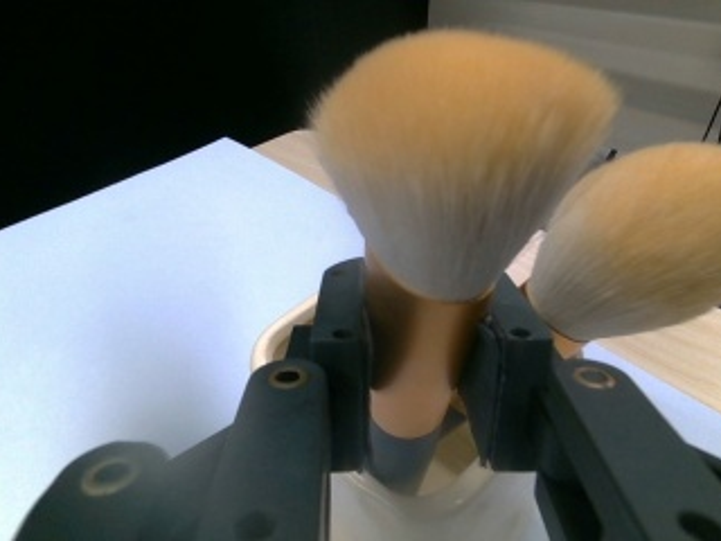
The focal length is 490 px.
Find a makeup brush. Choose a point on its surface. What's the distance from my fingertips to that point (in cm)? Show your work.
Where the fingertips would meet: at (405, 298), depth ≈ 11.2 cm
Makeup brush: at (668, 231), depth ≈ 9.7 cm
Forward = object depth - fingertip depth = 9.7 - 11.2 = -1.5 cm
Right of the fingertips ≈ 5.1 cm
Down from the fingertips ≈ -1.4 cm
Straight-line distance = √(forward² + right² + down²) = √((-1.5)² + 5.1² + (-1.4)²) = 5.5 cm
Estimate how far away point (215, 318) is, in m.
0.317
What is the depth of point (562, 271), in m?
0.112
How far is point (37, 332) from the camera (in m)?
0.320
